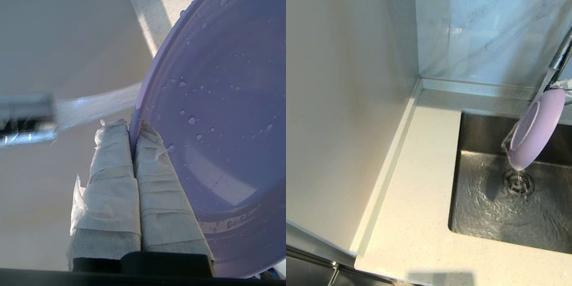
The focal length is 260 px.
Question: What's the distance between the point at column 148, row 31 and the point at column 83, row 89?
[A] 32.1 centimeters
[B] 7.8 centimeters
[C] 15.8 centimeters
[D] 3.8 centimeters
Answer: [C] 15.8 centimeters

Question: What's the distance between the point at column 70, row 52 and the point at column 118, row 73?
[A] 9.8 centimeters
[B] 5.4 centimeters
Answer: [A] 9.8 centimeters

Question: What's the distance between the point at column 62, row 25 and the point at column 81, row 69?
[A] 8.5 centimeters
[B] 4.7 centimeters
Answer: [A] 8.5 centimeters

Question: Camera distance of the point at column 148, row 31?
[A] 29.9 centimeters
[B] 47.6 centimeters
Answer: [B] 47.6 centimeters

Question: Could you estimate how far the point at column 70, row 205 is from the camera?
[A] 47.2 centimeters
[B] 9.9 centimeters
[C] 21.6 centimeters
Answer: [A] 47.2 centimeters

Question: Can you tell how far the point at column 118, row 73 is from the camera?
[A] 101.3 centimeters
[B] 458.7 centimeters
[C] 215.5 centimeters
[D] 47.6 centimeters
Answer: [D] 47.6 centimeters

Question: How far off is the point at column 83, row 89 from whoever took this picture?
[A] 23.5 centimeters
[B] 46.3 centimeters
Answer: [B] 46.3 centimeters

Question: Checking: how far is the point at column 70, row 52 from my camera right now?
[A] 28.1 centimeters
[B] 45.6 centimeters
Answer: [B] 45.6 centimeters

